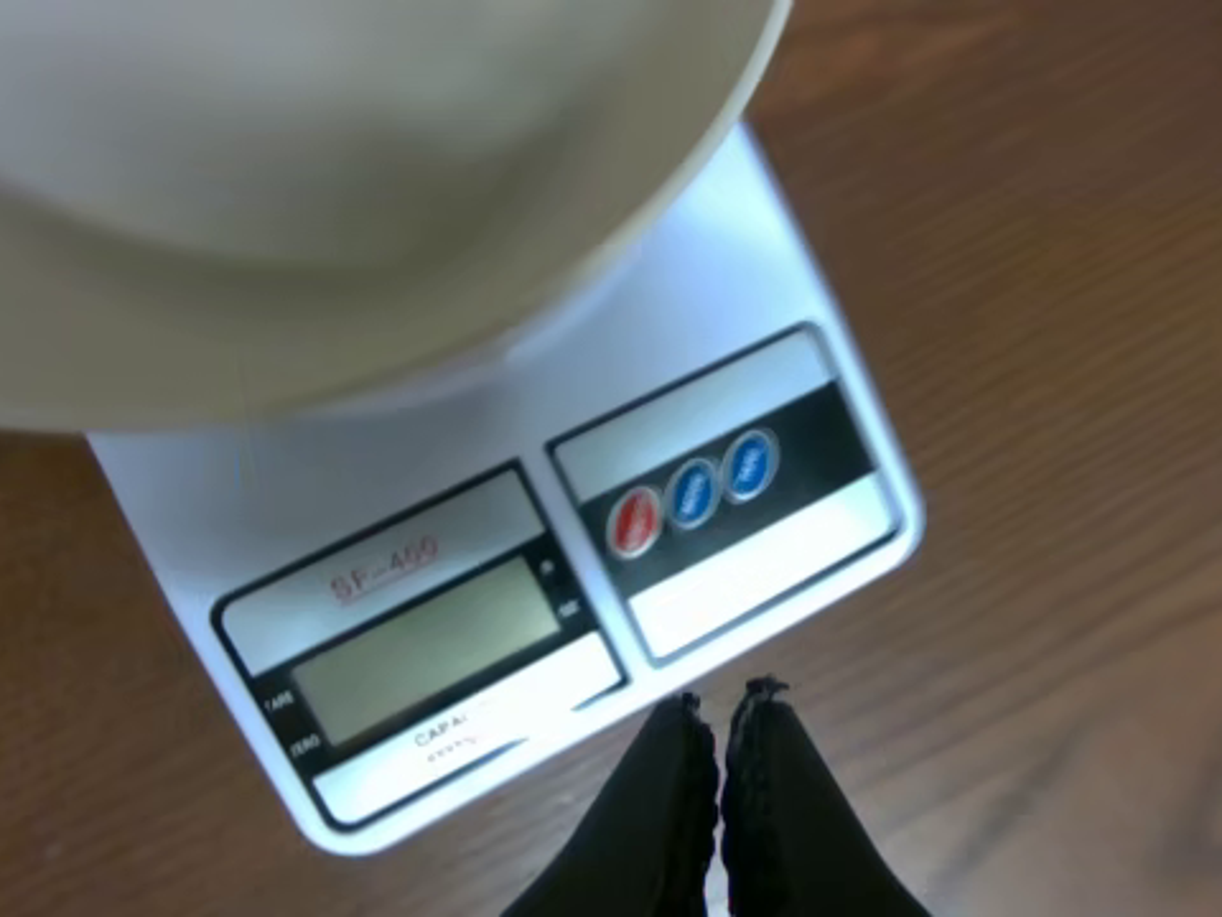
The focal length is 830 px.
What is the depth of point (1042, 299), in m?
0.223
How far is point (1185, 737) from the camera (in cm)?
22.0
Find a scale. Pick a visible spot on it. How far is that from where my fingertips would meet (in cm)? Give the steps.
Where the fingertips would meet: pixel (720, 752), depth ≈ 9.5 cm
Scale: pixel (459, 569), depth ≈ 17.2 cm
Ahead = object depth - fingertip depth = 17.2 - 9.5 = 7.7 cm
Right of the fingertips ≈ -5.5 cm
Down from the fingertips ≈ -1.1 cm
Distance = √(ahead² + right² + down²) = √(7.7² + (-5.5)² + (-1.1)²) = 9.5 cm
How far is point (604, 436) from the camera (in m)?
0.179
